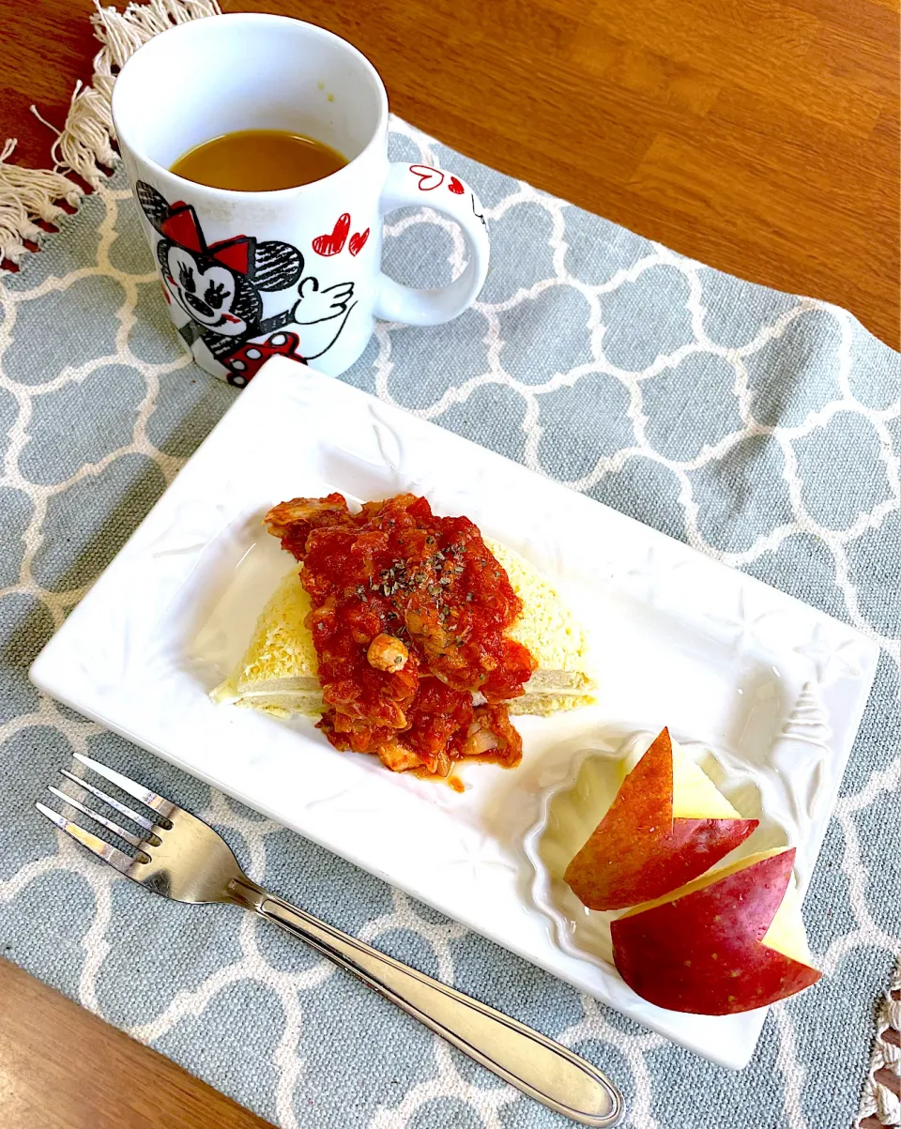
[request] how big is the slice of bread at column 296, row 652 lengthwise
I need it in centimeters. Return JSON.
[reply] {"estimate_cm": 10.7}
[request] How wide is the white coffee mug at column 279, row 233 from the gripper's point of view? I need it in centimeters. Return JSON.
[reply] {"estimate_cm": 8.0}
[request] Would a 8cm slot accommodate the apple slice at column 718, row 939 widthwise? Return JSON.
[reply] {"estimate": true}
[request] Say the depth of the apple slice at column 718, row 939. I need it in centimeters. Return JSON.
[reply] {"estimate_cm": 36.6}
